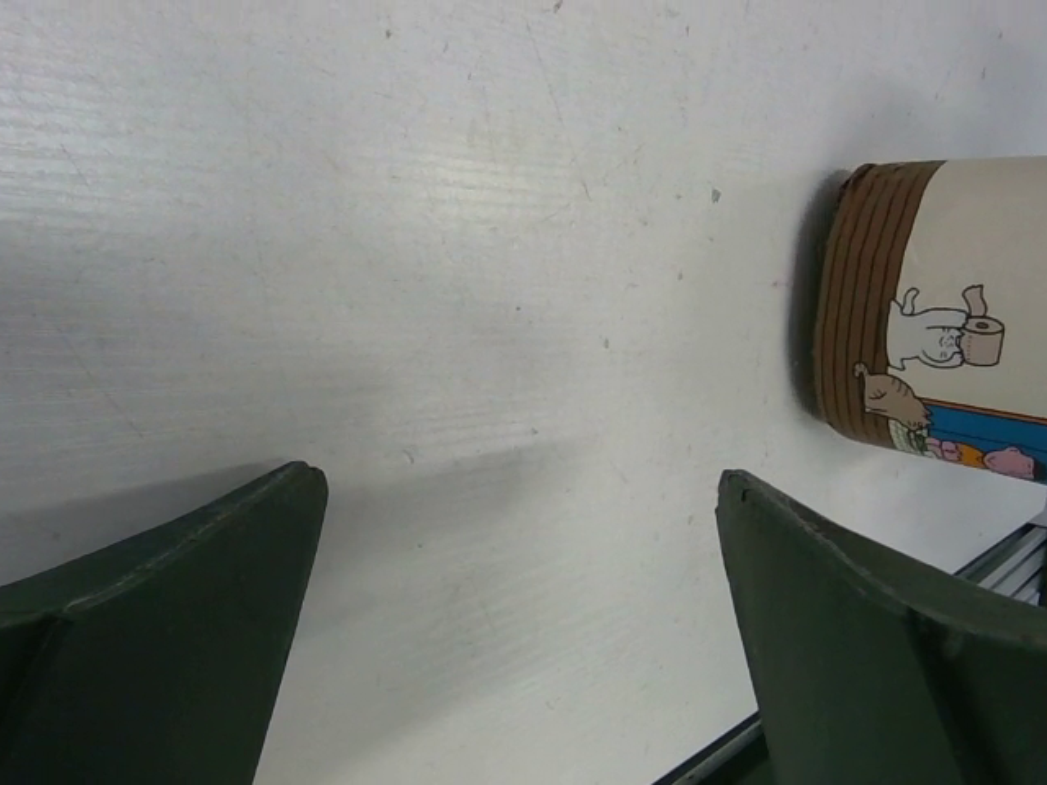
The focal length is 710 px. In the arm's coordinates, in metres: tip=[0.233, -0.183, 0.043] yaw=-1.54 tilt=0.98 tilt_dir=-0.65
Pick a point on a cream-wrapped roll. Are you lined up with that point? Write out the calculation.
Cream-wrapped roll: at (1028, 273)
Spot straight below the gripper: (421, 450)
Gap right in the picture: about 0.173 m
Gap up in the picture: about 0.044 m
Picture right, in the arm's axes = (cos(yaw), sin(yaw)) = (cos(-1.54), sin(-1.54)) = (0.031, -1.000)
Picture up, in the arm's axes = (-sin(yaw), cos(yaw)) = (1.000, 0.031)
Move = gap right * picture right + gap up * picture up = 0.173 * (0.031, -1.000) + 0.044 * (1.000, 0.031) = (0.049, -0.172) m
Target = tip + move = (0.233, -0.183) + (0.049, -0.172) = (0.282, -0.355) m
Length of the move = sqrt(0.049^2 + (-0.172)^2) = 0.179 m
Lined up (within 0.02 m)? 0.179 >= 0.02, so no
